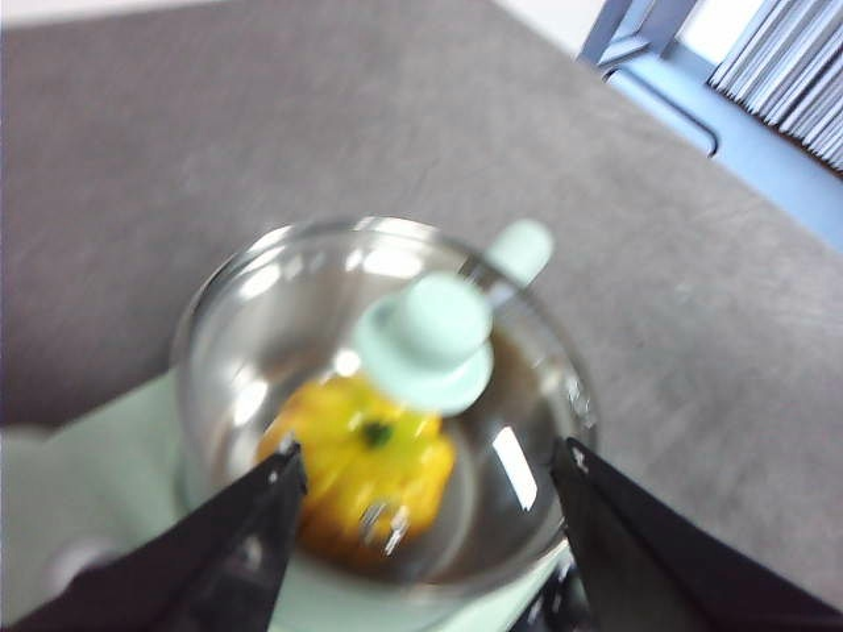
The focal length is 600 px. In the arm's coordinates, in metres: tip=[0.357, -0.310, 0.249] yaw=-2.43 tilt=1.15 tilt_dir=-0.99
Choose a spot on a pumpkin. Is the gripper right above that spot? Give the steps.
Pumpkin: pixel (362, 466)
Going straight down, the gripper lands at: (368, 586)
Error right in the image ≈ 0.000 m
Error up in the image ≈ 0.058 m
Image right, in the arm's axes = (cos(yaw), sin(yaw)) = (cos(-2.43), sin(-2.43)) = (-0.757, -0.653)
Image up, in the arm's axes = (-sin(yaw), cos(yaw)) = (0.653, -0.757)
Move = error right × image right + error up × image up = 0.000 × (-0.757, -0.653) + 0.058 × (0.653, -0.757) = (0.038, -0.044) m
Goal = tip + move = (0.357, -0.310) + (0.038, -0.044) = (0.395, -0.354) m
Length of the move = √(0.038² + (-0.044)²) = 0.058 m
Lined up (within 0.02 m)? 0.058 ≥ 0.02, so no
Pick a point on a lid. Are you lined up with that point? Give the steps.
Lid: pixel (423, 340)
Going straight down, the gripper lands at: (368, 586)
Error right in the image ≈ 0.005 m
Error up in the image ≈ 0.061 m
Image right, in the arm's axes = (cos(yaw), sin(yaw)) = (cos(-2.43), sin(-2.43)) = (-0.757, -0.653)
Image up, in the arm's axes = (-sin(yaw), cos(yaw)) = (0.653, -0.757)
Move = error right × image right + error up × image up = 0.005 × (-0.757, -0.653) + 0.061 × (0.653, -0.757) = (0.036, -0.049) m
Goal = tip + move = (0.357, -0.310) + (0.036, -0.049) = (0.393, -0.359) m
Length of the move = √(0.036² + (-0.049)²) = 0.061 m
Lined up (within 0.02 m)? 0.061 ≥ 0.02, so no
